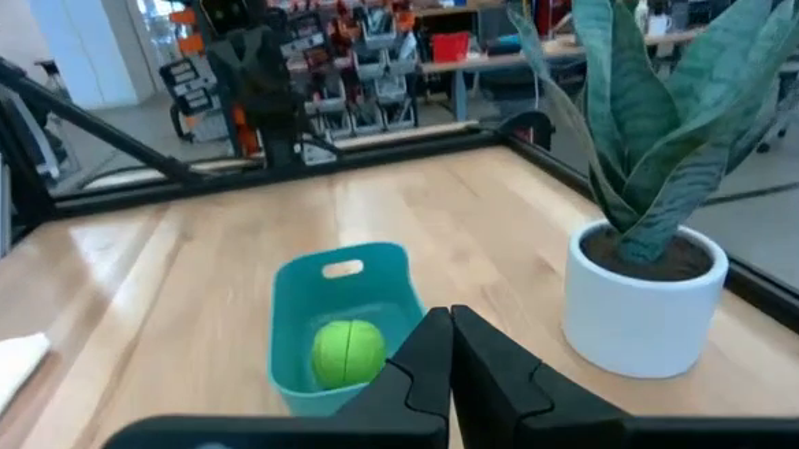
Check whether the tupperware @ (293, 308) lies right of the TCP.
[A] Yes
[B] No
[B] No
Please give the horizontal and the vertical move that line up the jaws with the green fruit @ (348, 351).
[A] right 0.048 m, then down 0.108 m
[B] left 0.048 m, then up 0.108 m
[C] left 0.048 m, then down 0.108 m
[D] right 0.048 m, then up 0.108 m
[C] left 0.048 m, then down 0.108 m
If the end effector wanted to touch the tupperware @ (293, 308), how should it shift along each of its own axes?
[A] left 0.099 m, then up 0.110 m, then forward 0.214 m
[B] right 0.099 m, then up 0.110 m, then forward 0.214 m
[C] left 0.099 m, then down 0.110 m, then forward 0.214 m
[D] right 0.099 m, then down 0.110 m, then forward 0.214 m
[C] left 0.099 m, then down 0.110 m, then forward 0.214 m
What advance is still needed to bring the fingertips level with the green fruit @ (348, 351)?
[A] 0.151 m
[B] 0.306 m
[A] 0.151 m
